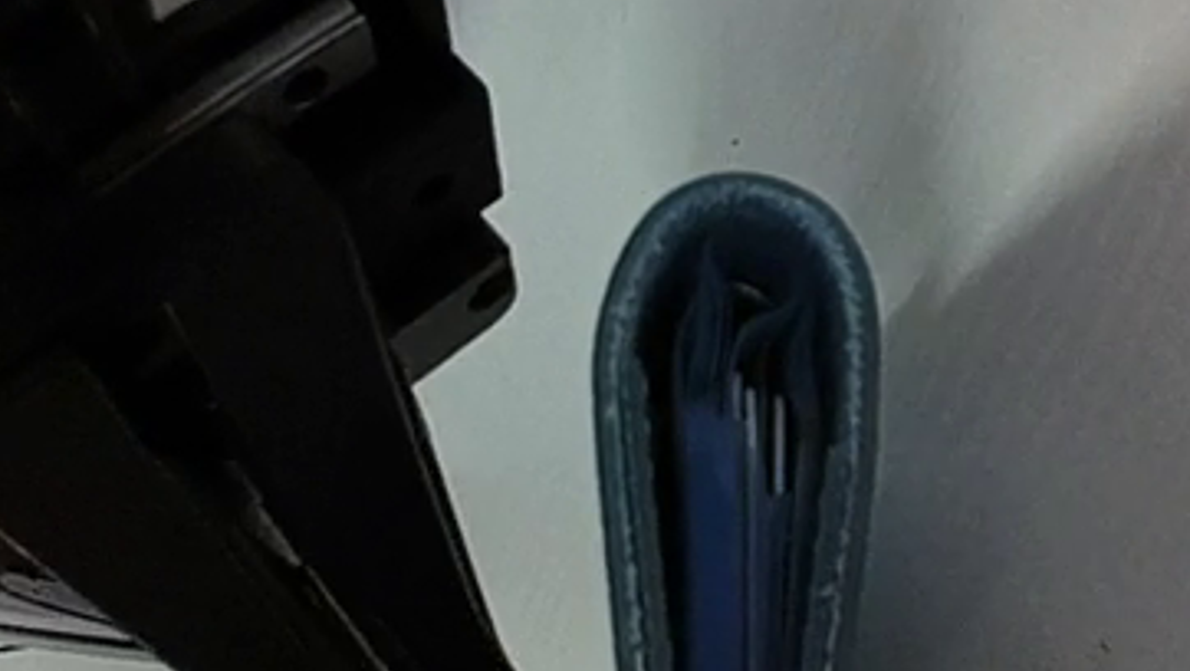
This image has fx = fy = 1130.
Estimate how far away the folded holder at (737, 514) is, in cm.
7.5
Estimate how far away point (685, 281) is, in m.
0.08
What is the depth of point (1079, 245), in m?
0.12
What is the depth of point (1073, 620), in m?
0.11
